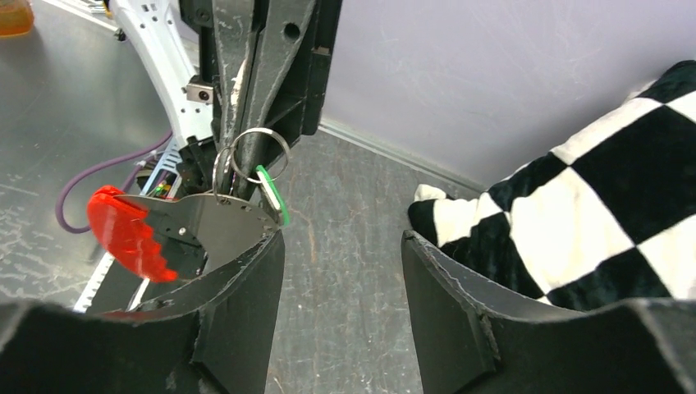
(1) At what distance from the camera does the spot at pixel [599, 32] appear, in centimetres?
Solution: 58.2 cm
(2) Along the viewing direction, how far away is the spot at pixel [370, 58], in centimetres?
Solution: 69.5 cm
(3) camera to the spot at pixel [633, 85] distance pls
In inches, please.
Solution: 25.4 in
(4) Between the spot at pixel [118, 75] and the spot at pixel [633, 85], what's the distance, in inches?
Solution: 36.8 in
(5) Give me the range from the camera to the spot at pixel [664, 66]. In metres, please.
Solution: 0.610 m
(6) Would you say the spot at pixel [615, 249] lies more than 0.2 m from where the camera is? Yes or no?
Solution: yes
